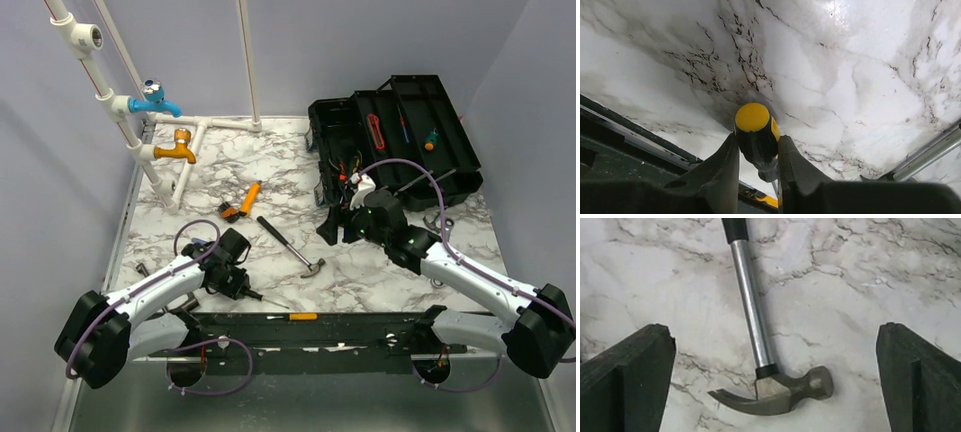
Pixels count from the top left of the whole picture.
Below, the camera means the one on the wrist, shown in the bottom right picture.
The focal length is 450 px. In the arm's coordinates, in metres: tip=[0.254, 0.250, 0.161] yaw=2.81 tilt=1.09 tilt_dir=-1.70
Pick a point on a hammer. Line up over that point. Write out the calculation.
Hammer: pixel (738, 245)
Where the gripper would land: (866, 343)
Error right in the image ≈ -0.082 m
Error up in the image ≈ 0.068 m
Image right, in the arm's axes = (cos(yaw), sin(yaw)) = (cos(2.81), sin(2.81)) = (-0.946, 0.326)
Image up, in the arm's axes = (-sin(yaw), cos(yaw)) = (-0.326, -0.946)
Move = error right · image right + error up · image up = -0.082 · (-0.946, 0.326) + 0.068 · (-0.326, -0.946) = (0.055, -0.091) m
New position = tip + move = (0.254, 0.250) + (0.055, -0.091) = (0.309, 0.159) m
Distance to move = √(0.055² + (-0.091)²) = 0.106 m
Already lined up (within 0.02 m)? 0.106 ≥ 0.02, so no
